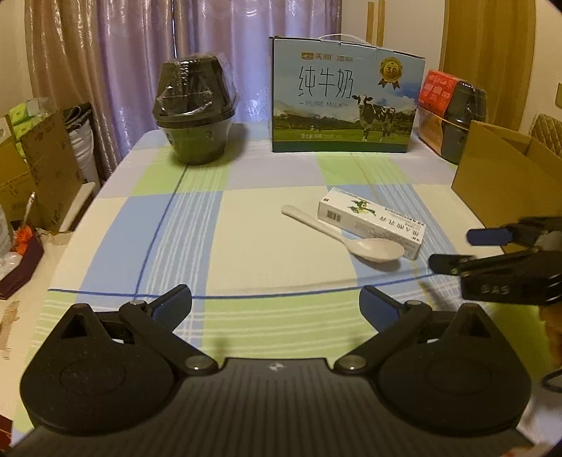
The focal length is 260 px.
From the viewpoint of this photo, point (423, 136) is 518 millimeters away.
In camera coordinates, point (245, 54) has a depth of 1107 millimeters.
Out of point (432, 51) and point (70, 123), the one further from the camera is point (70, 123).
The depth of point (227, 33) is 1028 millimeters.
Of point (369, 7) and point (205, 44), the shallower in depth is point (369, 7).
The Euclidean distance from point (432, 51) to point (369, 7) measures 414 millimeters.
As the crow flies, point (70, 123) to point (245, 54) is 929 millimeters.
